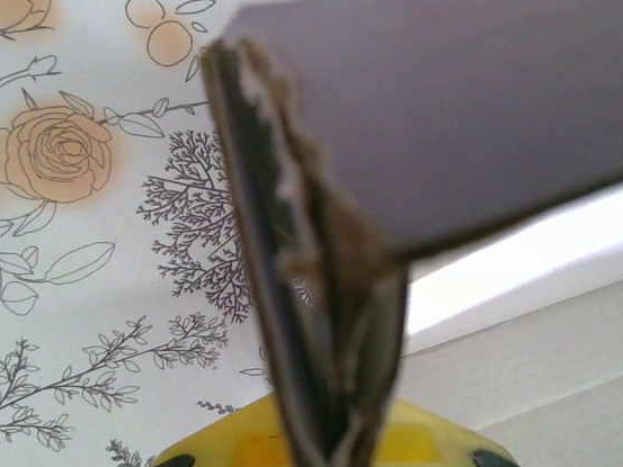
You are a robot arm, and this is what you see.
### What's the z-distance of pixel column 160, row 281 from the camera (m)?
0.13 meters

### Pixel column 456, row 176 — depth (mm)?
132 millimeters

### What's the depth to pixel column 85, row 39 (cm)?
12 centimeters

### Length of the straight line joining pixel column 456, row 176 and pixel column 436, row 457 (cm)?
9 centimeters

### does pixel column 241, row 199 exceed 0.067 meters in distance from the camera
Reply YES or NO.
YES

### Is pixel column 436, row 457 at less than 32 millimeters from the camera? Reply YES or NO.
NO

